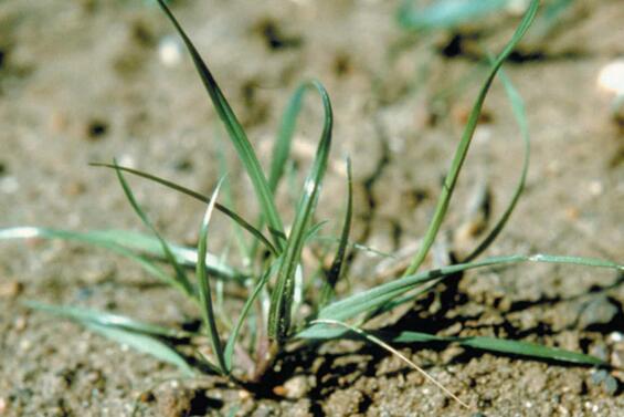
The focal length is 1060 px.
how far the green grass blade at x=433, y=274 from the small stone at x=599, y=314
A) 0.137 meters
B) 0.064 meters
B
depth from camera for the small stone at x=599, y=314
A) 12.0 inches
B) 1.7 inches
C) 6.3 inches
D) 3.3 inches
A
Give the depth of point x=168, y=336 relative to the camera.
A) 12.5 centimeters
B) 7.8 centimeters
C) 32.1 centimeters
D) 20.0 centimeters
C
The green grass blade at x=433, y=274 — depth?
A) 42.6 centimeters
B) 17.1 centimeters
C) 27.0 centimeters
C
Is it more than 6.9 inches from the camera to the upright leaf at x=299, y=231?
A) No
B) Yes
B
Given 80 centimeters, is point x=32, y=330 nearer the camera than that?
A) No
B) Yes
B
